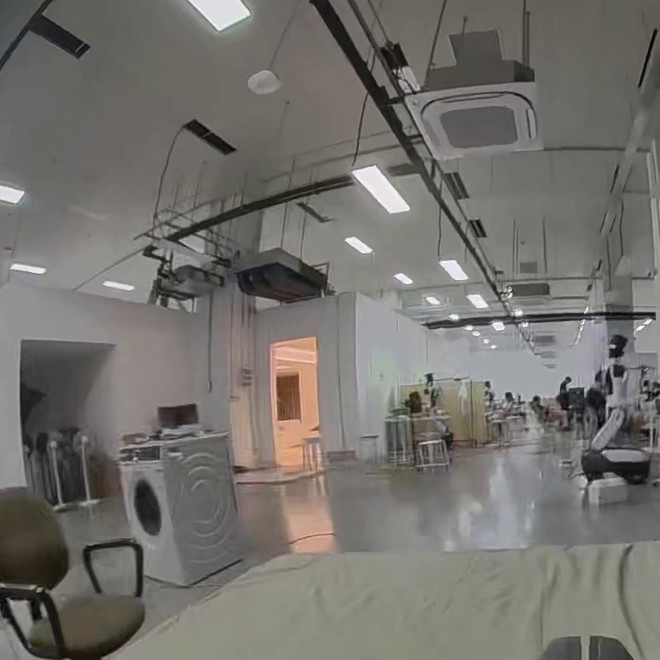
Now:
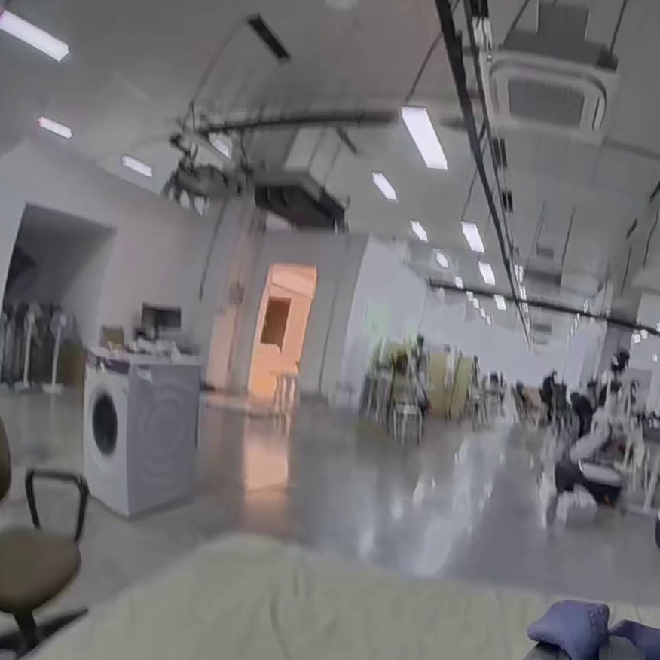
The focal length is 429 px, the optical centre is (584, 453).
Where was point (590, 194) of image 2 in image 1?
[553, 200]
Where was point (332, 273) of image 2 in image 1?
[330, 337]
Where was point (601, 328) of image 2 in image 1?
[602, 325]
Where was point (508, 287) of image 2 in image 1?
[501, 309]
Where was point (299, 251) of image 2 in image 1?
[294, 324]
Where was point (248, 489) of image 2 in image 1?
[295, 542]
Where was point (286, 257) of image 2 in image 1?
[283, 333]
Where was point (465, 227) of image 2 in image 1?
[444, 263]
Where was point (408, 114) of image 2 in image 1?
[360, 172]
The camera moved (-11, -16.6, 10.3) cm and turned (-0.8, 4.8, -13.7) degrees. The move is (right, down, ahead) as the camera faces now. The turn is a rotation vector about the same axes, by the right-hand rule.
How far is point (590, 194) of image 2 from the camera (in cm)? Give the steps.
In image 1: (553, 200)
Lens distortion: too large to triangulate
Depth by eye ≈ 699.1 cm
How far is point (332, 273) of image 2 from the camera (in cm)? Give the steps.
In image 1: (330, 337)
Lens distortion: too large to triangulate
Depth by eye ≈ 590.9 cm
